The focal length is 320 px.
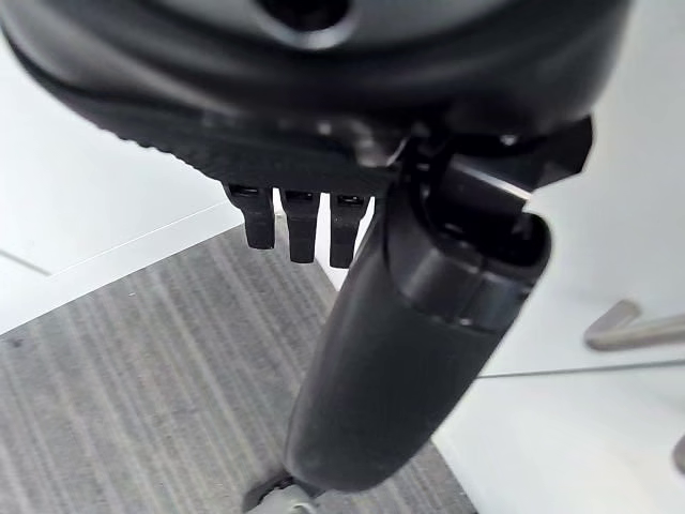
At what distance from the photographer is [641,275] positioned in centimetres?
11.9

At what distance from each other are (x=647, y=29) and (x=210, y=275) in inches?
29.13

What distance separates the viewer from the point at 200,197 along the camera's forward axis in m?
0.59

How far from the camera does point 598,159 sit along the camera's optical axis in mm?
111

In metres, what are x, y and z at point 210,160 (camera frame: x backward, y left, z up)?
(-0.068, 0.031, 0.023)

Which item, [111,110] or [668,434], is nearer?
[111,110]

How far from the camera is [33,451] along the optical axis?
1.801 feet

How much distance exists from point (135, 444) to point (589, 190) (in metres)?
0.75

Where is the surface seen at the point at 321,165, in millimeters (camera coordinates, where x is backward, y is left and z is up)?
(-63, 7, 20)

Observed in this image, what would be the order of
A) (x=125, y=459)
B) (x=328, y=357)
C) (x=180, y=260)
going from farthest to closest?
(x=180, y=260) > (x=125, y=459) > (x=328, y=357)

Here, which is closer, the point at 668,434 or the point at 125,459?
the point at 668,434

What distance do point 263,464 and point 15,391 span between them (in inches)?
18.21

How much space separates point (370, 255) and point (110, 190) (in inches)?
21.52

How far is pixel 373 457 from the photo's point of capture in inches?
3.23

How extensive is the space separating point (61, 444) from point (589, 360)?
0.79 meters

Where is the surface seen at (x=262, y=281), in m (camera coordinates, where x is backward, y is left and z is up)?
(-0.718, 0.209, -0.026)

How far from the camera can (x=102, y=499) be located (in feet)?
1.78

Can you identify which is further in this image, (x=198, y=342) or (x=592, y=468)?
(x=198, y=342)

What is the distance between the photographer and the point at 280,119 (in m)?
0.05

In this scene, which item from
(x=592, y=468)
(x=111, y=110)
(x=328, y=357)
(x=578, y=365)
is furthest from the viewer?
(x=592, y=468)

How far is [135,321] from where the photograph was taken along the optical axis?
0.65m

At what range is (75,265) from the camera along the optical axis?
0.56 m

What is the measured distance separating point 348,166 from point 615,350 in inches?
6.09
